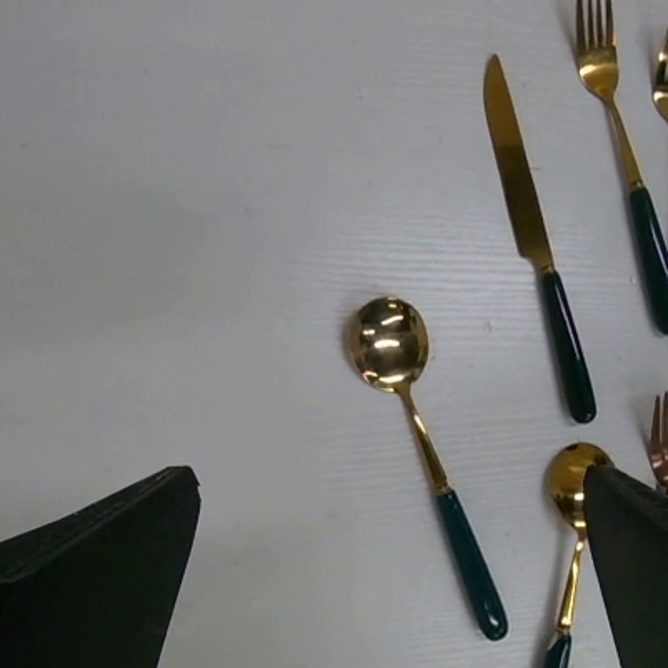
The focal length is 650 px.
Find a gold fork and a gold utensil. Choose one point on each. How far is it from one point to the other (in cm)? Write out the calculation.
Gold fork: pixel (597, 49), depth: about 34.6 cm
Gold utensil: pixel (523, 204), depth: about 34.1 cm
Gap in the image plane: about 9.4 cm
Depth gap = 34.6 - 34.1 = 0.5 cm
Distance = sqrt(gap in the image plane^2 + depth gap^2) = sqrt(9.4^2 + 0.5^2) = 9.4 cm
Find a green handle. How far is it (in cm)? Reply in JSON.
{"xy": [660, 282], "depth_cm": 35.4}
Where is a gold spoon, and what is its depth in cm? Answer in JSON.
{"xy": [385, 332], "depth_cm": 31.7}
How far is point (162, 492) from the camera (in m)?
0.132
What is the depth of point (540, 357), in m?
0.348
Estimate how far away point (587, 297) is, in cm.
35.3
